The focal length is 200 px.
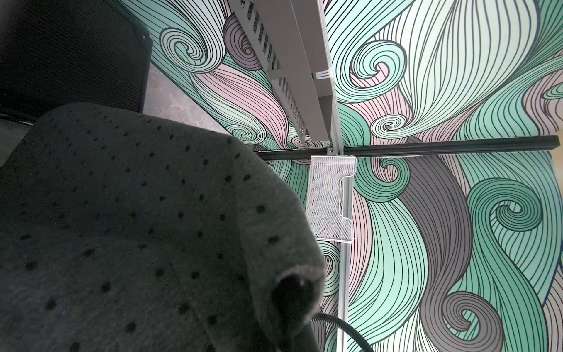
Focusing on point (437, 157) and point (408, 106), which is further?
point (437, 157)

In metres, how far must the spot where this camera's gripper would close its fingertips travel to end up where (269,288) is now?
0.028

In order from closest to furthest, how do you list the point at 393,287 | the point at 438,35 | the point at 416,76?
1. the point at 438,35
2. the point at 416,76
3. the point at 393,287

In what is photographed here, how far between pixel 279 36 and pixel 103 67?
0.304 meters

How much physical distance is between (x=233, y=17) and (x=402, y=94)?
41.5 cm

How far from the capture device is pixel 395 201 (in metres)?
0.646

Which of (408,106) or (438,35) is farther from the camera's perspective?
(408,106)

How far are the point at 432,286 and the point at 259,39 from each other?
715 mm

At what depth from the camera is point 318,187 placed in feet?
2.234

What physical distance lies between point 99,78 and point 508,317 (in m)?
1.003

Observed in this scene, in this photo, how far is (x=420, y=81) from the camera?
17.44 inches

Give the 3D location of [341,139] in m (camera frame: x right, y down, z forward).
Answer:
(0.211, -0.117, 0.664)

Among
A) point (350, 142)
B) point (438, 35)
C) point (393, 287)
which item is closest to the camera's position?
point (438, 35)

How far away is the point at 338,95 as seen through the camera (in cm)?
51.2

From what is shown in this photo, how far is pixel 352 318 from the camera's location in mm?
607

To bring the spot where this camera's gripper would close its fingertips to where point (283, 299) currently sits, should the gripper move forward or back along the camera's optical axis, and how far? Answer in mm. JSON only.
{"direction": "back", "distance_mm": 26}

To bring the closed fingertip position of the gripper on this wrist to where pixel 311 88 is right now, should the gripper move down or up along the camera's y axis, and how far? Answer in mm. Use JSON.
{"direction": "up", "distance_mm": 180}

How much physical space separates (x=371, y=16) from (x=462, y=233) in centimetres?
59.3

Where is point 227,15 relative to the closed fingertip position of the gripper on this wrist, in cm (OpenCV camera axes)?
(-9.6, -33.4, 27.4)

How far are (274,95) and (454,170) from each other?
593 millimetres

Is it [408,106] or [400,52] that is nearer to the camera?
[400,52]

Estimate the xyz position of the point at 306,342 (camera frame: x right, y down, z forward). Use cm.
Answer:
(0.8, 4.8, 6.1)

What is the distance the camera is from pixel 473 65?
1.281 ft

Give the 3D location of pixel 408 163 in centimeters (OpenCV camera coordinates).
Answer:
(43.6, -4.3, 66.1)

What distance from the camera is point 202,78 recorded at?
0.525 meters

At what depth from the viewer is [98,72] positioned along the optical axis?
0.320 metres

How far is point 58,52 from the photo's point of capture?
0.906 ft
